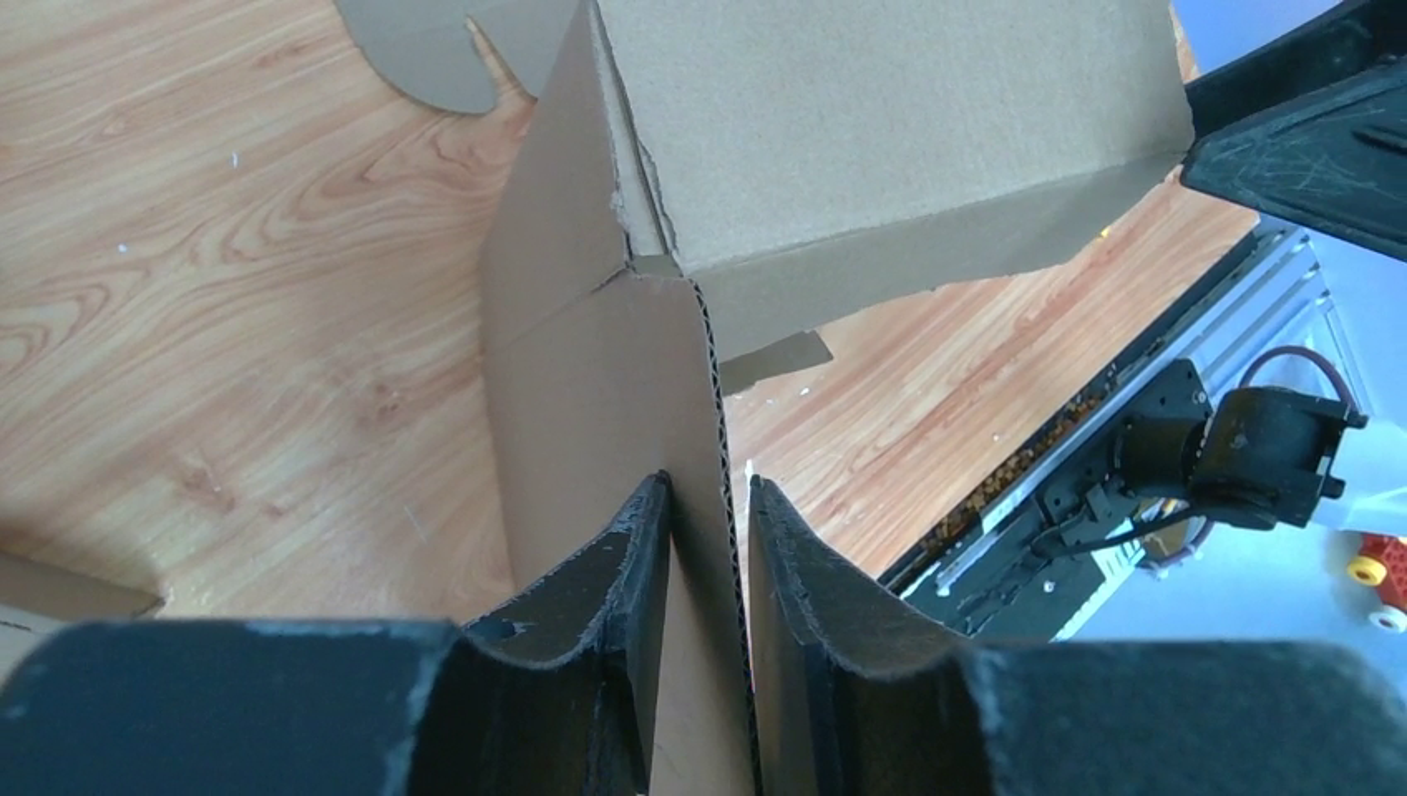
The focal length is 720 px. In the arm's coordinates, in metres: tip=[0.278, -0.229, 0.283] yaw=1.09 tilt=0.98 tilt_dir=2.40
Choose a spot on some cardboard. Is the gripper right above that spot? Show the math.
Cardboard: at (50, 597)
Spot straight below the gripper: (536, 453)
Gap right in the image ~ -0.199 m
Gap up in the image ~ -0.059 m
Image right, in the arm's axes = (cos(yaw), sin(yaw)) = (cos(1.09), sin(1.09)) = (0.462, 0.887)
Image up, in the arm's axes = (-sin(yaw), cos(yaw)) = (-0.887, 0.462)
Move = gap right * image right + gap up * image up = -0.199 * (0.462, 0.887) + (-0.059) * (-0.887, 0.462) = (-0.040, -0.204) m
Goal = tip + move = (0.278, -0.229) + (-0.040, -0.204) = (0.238, -0.433) m
Distance to move = sqrt((-0.040)**2 + (-0.204)**2) = 0.208 m
Lined up (within 0.02 m)? 0.208 >= 0.02, so no
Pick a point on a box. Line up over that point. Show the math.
Box: at (798, 158)
Spot straight below the gripper: (536, 453)
Gap right in the image ~ 0.022 m
Gap up in the image ~ 0.073 m
Image right, in the arm's axes = (cos(yaw), sin(yaw)) = (cos(1.09), sin(1.09)) = (0.462, 0.887)
Image up, in the arm's axes = (-sin(yaw), cos(yaw)) = (-0.887, 0.462)
Move = gap right * image right + gap up * image up = 0.022 * (0.462, 0.887) + 0.073 * (-0.887, 0.462) = (-0.055, 0.053) m
Goal = tip + move = (0.278, -0.229) + (-0.055, 0.053) = (0.223, -0.176) m
Distance to move = sqrt((-0.055)**2 + 0.053**2) = 0.076 m
Lined up before the move (within 0.02 m)? 0.076 >= 0.02, so no
